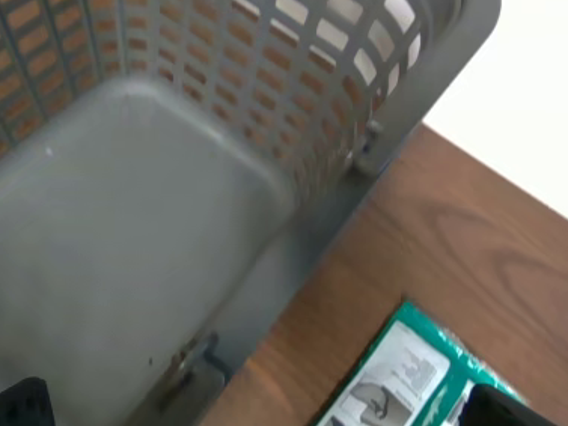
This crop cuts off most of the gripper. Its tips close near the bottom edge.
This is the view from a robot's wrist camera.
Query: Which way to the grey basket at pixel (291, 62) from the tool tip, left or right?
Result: right
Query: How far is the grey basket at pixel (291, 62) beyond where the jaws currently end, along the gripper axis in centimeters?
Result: 32.0 cm
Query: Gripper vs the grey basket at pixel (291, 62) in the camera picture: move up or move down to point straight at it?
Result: up
